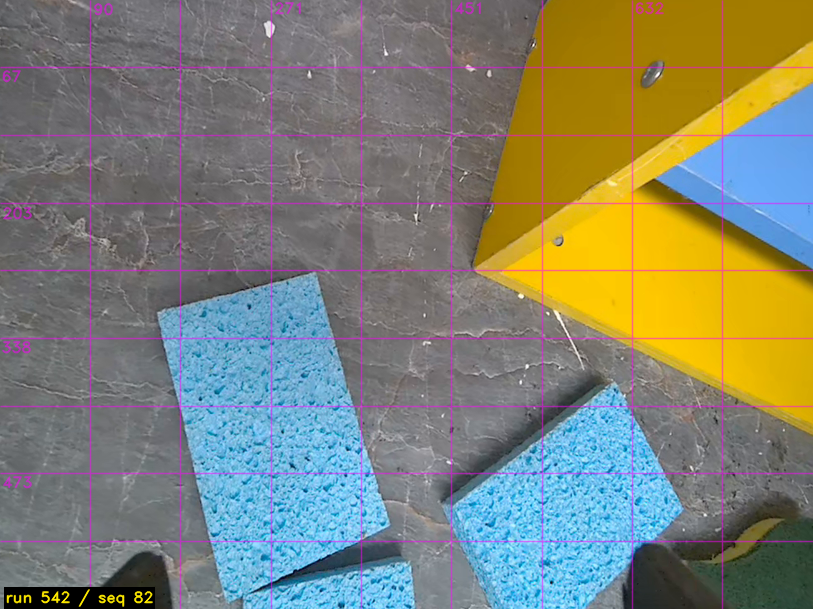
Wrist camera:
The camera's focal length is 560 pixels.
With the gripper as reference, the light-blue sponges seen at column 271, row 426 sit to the left.
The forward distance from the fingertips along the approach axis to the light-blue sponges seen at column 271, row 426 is 5.3 in.
